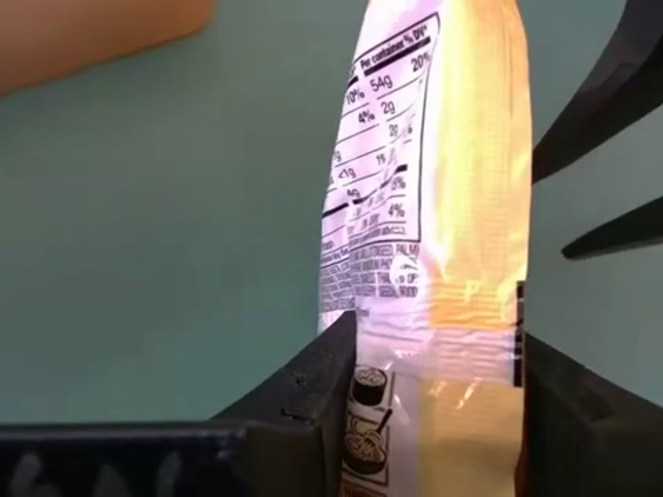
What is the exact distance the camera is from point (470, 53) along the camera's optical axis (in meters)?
0.08

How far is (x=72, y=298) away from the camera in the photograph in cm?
14.0

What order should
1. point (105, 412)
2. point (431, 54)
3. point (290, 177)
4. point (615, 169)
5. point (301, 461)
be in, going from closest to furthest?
point (301, 461) → point (431, 54) → point (105, 412) → point (290, 177) → point (615, 169)

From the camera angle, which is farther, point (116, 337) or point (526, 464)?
point (116, 337)

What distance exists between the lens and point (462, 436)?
0.225ft

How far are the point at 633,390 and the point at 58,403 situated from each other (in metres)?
0.23

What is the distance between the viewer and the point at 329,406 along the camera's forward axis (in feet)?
0.22

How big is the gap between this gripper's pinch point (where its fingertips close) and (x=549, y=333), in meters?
0.11

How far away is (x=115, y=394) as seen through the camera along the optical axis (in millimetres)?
140

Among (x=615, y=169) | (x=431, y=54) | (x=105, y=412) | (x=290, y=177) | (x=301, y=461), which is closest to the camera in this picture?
(x=301, y=461)

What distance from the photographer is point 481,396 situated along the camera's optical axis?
0.227ft

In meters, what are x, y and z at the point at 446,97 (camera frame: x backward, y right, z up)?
(-0.079, 0.021, 0.027)

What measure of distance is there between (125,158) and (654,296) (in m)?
0.24

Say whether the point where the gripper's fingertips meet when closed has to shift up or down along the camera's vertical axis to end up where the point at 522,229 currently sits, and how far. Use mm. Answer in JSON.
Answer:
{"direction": "up", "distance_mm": 23}

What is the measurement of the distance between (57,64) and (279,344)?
10.9cm

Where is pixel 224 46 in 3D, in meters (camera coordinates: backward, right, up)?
(-0.163, -0.037, 0.072)

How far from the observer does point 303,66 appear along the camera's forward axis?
0.17 m

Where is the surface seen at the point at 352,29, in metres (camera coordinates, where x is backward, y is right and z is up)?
(-0.179, 0.009, 0.087)

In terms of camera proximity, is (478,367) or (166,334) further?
(166,334)

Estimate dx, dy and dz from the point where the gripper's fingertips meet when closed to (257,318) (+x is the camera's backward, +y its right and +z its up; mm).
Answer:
(-47, -46, -3)

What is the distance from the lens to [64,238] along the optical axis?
14.2 centimetres

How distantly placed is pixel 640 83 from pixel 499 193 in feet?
0.33

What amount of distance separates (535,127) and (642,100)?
0.205 ft

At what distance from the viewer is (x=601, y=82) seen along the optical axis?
0.452 ft

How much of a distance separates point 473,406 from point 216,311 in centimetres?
10.2

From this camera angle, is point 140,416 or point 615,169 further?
point 615,169

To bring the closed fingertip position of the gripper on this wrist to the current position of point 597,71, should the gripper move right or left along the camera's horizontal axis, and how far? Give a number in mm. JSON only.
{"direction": "right", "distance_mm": 66}
